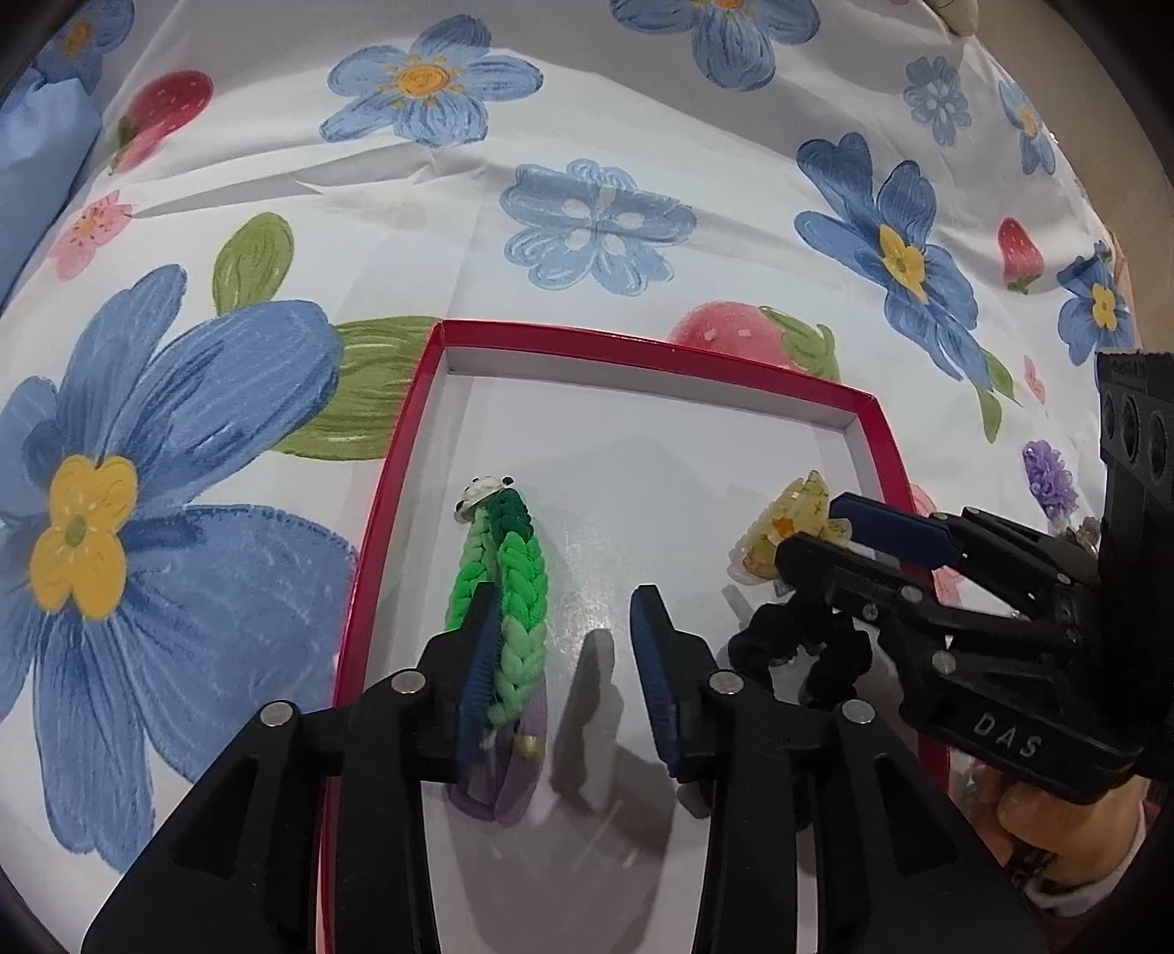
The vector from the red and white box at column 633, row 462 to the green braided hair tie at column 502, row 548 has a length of 7.7 centimetres.
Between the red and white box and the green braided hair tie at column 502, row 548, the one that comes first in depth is the green braided hair tie.
